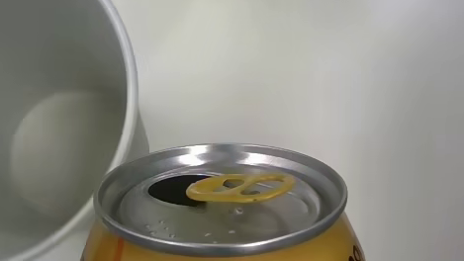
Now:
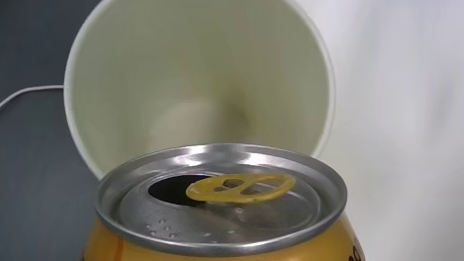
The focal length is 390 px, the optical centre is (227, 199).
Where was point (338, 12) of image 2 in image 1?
out of view
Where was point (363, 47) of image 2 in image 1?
out of view
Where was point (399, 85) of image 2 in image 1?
out of view
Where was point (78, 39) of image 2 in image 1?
out of view
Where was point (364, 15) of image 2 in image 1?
out of view
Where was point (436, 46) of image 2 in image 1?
out of view
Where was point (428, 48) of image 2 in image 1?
out of view
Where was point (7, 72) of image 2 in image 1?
out of view
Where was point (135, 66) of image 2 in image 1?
out of view
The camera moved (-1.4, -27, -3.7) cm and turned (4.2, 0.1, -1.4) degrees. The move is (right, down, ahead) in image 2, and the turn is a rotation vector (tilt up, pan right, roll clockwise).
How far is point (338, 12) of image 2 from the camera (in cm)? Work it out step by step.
Match in image 1: out of view, so can't triangulate
Depth ≈ 57.7 cm
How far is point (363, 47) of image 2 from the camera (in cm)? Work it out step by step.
Match in image 1: out of view, so can't triangulate
Depth ≈ 57.2 cm
